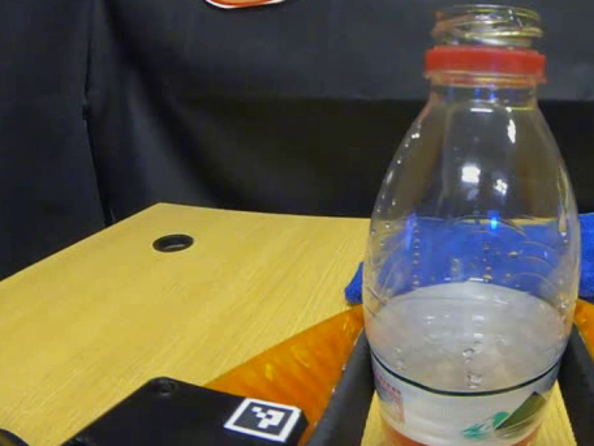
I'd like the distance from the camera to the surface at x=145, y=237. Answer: 55.9 cm
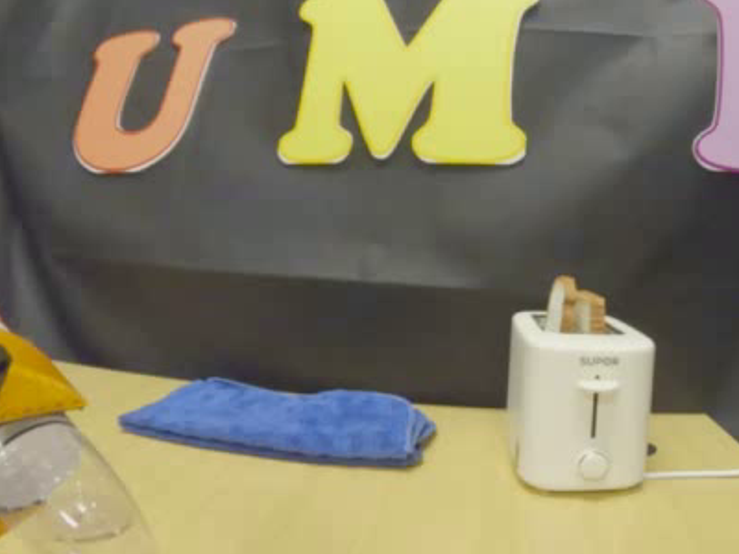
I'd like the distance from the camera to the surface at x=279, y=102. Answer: 90.3 cm
